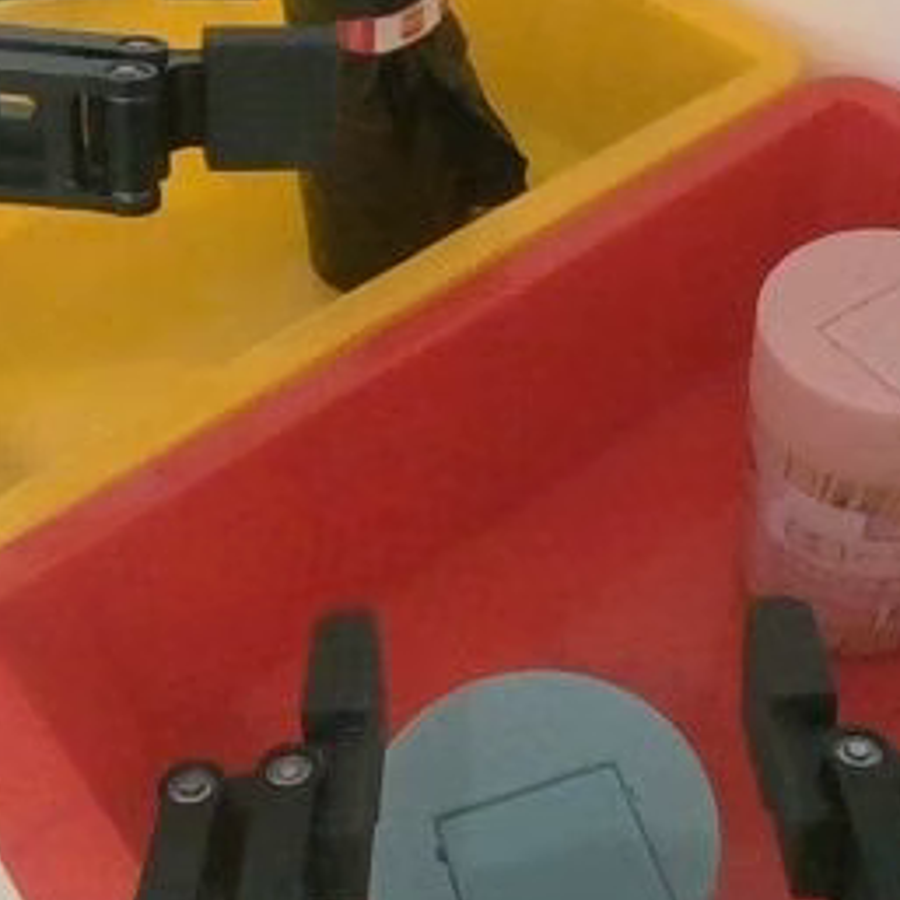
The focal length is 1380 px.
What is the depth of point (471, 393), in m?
0.29
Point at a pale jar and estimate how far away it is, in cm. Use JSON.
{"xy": [887, 439], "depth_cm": 24.0}
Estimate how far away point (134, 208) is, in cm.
17.8
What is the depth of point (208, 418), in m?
0.26
